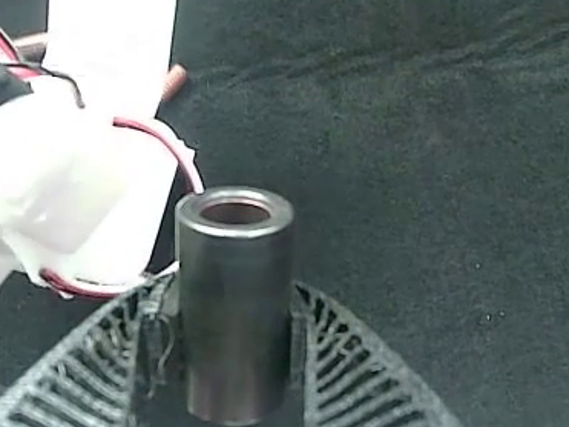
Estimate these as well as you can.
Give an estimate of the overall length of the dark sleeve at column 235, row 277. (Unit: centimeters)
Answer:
4.1 cm
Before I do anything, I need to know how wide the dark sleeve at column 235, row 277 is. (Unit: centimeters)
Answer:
1.8 cm
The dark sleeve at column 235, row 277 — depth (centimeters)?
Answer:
10.9 cm
